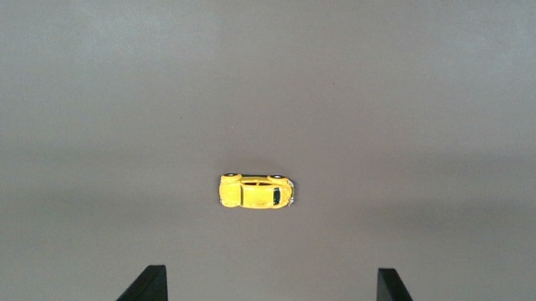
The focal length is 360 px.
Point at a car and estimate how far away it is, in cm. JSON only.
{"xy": [256, 190], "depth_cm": 50.6}
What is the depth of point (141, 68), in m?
0.51
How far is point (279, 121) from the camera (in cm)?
52.0
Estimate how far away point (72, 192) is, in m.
0.55
